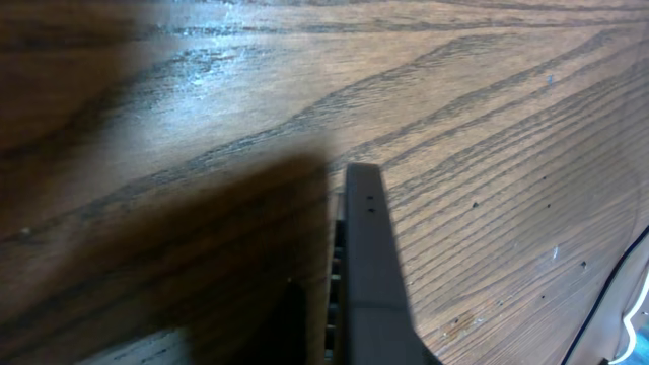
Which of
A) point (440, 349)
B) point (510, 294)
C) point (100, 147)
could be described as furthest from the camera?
point (510, 294)

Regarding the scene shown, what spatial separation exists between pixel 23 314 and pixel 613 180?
0.31 m

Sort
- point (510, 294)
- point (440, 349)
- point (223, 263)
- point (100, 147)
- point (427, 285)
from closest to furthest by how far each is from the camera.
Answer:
1. point (100, 147)
2. point (223, 263)
3. point (427, 285)
4. point (440, 349)
5. point (510, 294)

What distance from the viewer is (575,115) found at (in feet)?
0.53

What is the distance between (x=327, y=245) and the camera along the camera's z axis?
0.10 m

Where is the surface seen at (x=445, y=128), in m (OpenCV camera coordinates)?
(0.041, -0.019, 0.112)

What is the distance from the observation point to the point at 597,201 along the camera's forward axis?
0.23 metres

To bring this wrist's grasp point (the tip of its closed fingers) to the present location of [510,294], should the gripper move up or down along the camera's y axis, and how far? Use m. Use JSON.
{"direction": "down", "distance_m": 0.035}

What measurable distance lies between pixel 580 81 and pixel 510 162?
5.5cm

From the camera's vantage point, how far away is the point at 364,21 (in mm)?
82

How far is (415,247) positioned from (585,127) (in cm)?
12.6

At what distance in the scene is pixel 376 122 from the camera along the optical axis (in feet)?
0.31

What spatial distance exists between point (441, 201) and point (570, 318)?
289 millimetres

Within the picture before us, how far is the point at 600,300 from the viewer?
34.1 cm

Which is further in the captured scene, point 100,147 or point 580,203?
point 580,203

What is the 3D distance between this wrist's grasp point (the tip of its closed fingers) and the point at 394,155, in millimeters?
49

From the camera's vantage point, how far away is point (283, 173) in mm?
85

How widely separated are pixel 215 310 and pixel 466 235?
0.11m

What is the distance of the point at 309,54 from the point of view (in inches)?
3.03

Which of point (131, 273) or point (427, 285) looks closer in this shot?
point (131, 273)

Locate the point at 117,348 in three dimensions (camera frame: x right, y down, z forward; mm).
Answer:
(-49, 39, 77)

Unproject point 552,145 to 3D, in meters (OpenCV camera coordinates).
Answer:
(0.111, -0.018, 0.160)

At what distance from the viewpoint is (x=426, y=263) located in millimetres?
136

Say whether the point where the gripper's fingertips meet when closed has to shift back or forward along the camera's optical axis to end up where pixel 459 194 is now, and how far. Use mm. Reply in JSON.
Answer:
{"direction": "forward", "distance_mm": 36}

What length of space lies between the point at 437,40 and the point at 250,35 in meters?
0.06

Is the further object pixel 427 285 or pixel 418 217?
pixel 427 285

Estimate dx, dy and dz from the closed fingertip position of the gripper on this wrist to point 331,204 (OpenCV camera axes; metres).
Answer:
(0.003, -0.028, 0.001)
